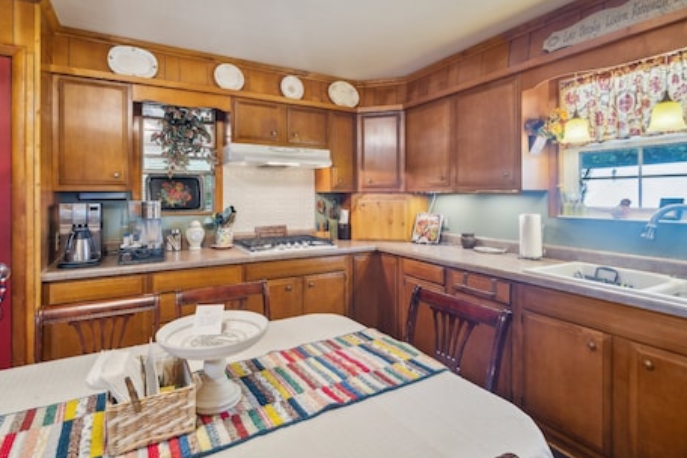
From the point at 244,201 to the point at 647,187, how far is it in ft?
9.08

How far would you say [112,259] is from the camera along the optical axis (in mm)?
2394

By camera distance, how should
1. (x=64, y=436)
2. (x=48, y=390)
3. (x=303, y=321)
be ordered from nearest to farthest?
(x=64, y=436)
(x=48, y=390)
(x=303, y=321)

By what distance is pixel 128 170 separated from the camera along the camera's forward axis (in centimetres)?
245

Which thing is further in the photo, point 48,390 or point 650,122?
point 650,122

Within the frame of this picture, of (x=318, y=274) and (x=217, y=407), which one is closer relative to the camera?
(x=217, y=407)

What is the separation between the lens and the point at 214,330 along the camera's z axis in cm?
104

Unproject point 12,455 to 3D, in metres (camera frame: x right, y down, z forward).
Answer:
(-0.69, 0.47, 0.74)

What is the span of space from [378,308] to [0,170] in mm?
2764

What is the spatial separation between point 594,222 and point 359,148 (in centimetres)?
186

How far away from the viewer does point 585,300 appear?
74.6 inches

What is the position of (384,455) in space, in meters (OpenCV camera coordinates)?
(0.08, 0.47, 0.82)

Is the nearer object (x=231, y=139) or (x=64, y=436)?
(x=64, y=436)

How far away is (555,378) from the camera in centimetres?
205

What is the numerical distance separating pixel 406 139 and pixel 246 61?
1580mm

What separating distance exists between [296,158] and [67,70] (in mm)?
1662

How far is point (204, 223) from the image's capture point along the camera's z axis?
2995 mm

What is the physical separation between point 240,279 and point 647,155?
2.60 meters

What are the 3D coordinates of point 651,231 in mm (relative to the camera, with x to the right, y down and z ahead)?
(1544, -7, 2042)

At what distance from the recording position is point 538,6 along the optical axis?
7.13 ft

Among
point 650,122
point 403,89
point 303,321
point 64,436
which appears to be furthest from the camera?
point 403,89

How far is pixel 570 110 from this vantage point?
95.6 inches

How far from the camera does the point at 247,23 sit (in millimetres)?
2182
